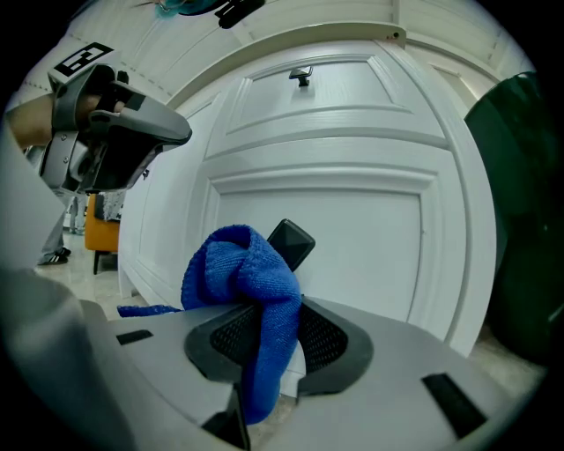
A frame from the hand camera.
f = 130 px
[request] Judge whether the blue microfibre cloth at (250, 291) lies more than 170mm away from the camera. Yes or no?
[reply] No
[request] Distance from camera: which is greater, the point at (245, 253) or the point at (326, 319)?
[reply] The point at (245, 253)
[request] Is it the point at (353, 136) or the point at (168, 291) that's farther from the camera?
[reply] The point at (168, 291)
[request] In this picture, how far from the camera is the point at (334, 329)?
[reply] 56mm
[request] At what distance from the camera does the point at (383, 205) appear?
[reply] 87mm
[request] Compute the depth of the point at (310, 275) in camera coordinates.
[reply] 103mm
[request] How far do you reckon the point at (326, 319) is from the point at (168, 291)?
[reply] 239mm
